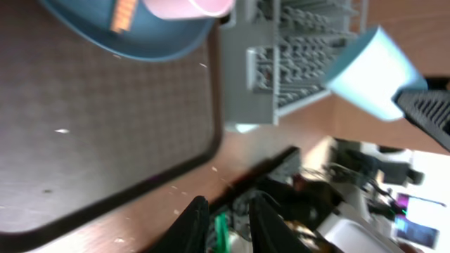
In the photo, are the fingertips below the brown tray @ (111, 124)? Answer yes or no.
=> yes
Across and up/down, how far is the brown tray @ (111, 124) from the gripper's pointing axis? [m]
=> 0.126 left and 0.034 down
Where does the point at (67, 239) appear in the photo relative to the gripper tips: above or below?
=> below
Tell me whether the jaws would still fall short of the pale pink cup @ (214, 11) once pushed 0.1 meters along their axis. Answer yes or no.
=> yes
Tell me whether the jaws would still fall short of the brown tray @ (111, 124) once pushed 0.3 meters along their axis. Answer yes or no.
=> no
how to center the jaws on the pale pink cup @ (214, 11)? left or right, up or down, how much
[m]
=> 0.011 left and 0.076 up
